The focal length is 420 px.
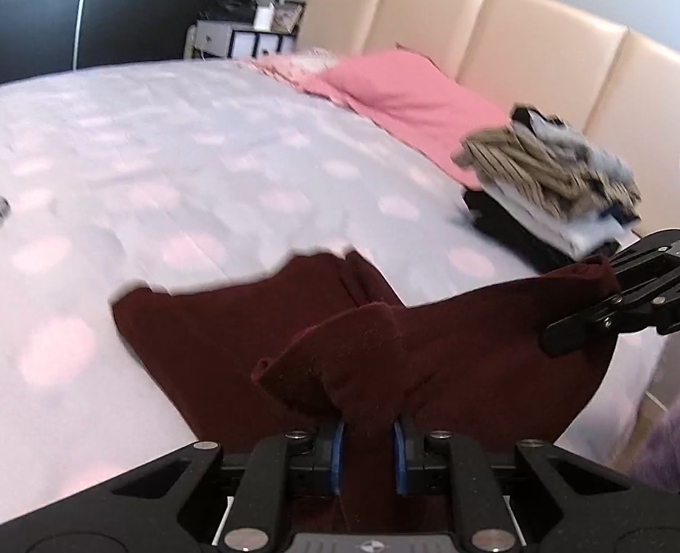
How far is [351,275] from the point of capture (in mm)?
444

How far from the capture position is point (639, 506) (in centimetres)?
5.3

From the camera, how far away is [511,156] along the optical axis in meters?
0.551

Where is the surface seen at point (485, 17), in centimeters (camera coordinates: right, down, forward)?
(45.5, -86.8, 113.5)

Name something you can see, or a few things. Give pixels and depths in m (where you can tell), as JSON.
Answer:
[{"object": "dotted bedspread", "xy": [143, 165], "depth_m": 0.599}, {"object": "dark red garment", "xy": [481, 346]}, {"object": "headboard", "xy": [538, 52], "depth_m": 1.048}]

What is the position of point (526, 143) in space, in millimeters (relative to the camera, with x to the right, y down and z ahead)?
(261, -196, 538)

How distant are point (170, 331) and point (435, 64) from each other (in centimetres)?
136.3

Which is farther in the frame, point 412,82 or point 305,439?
point 412,82

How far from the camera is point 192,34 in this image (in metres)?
2.084

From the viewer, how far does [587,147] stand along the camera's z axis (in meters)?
0.497

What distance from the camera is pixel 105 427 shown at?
9.83 inches

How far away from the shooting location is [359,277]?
44.3cm

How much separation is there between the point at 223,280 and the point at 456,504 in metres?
0.374

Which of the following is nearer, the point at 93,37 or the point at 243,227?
the point at 243,227

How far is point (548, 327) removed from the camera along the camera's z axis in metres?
0.212

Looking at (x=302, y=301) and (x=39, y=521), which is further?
(x=302, y=301)

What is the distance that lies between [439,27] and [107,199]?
127.0cm

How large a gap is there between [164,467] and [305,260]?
1.249ft
